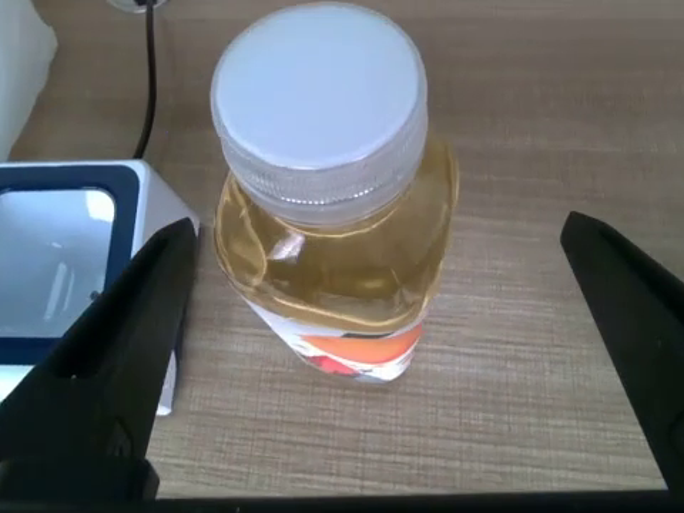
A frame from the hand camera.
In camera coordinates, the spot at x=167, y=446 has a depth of 0.229 meters.
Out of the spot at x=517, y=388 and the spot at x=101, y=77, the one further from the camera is the spot at x=101, y=77.
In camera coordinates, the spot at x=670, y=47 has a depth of 0.299 meters.
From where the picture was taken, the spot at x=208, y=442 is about 0.229 meters away.
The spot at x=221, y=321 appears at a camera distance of 0.251 meters.
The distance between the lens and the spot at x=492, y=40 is 0.310 meters.
